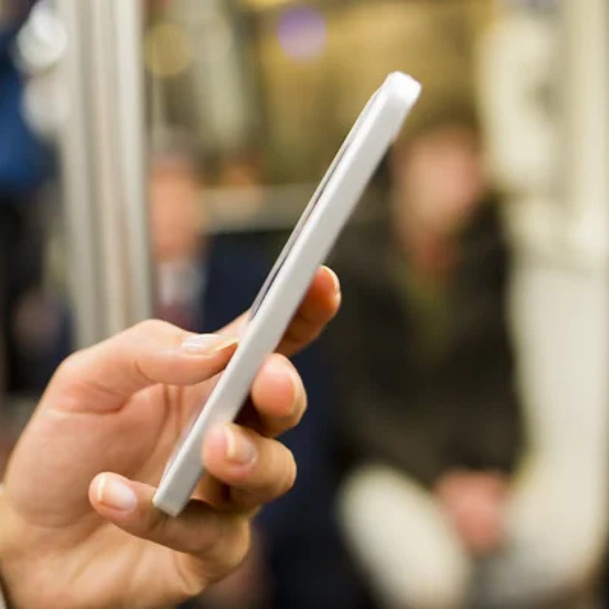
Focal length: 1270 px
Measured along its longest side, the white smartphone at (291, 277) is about 13.3 cm.
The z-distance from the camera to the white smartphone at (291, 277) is 34.0 cm.
